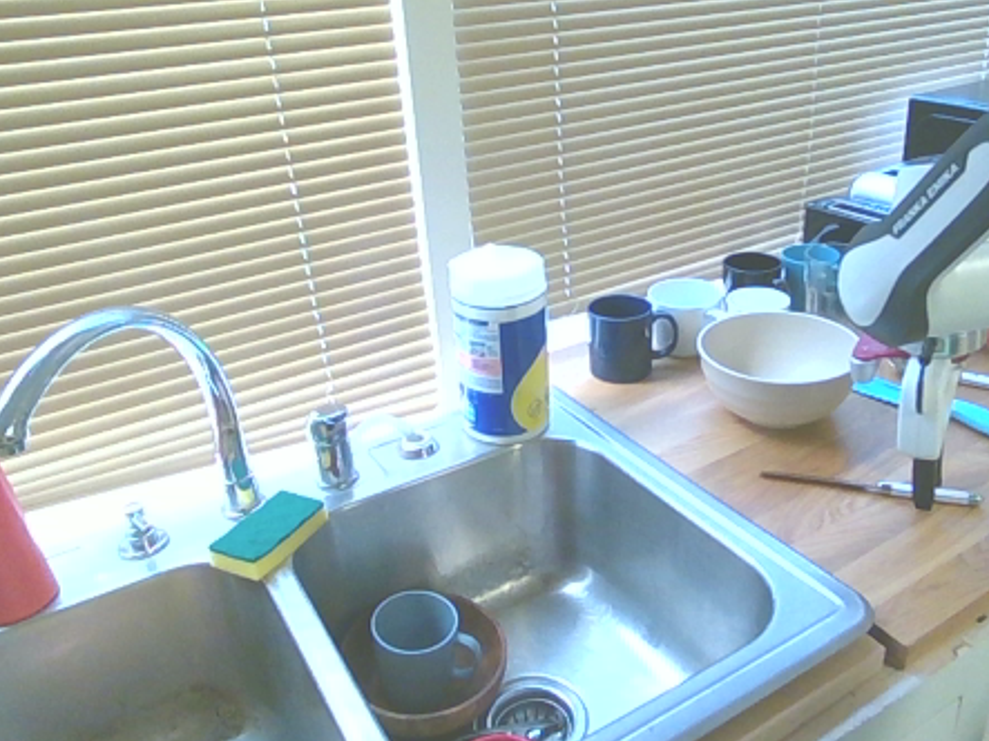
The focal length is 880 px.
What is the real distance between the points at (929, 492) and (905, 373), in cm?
15.2
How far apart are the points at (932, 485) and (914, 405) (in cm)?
13.5
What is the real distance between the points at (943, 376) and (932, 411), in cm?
3.4
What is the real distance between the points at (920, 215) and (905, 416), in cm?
22.6
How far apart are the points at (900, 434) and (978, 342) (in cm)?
11.4
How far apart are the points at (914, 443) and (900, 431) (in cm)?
1.4
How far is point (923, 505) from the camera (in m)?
0.869
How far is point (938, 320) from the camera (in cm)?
67.9
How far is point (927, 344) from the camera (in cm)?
79.0
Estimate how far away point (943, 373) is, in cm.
77.5
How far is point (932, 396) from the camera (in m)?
0.762
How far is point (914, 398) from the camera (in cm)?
76.2
